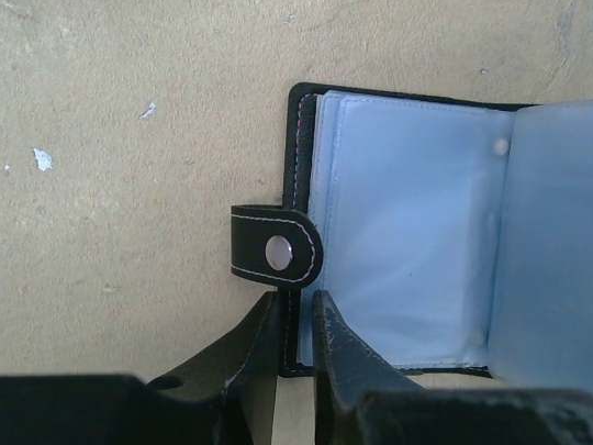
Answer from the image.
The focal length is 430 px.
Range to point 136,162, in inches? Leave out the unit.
5.6
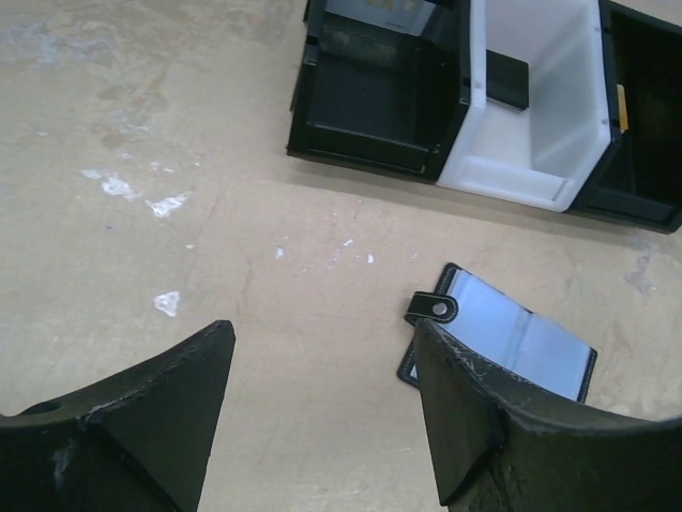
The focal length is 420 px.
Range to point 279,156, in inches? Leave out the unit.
13.0
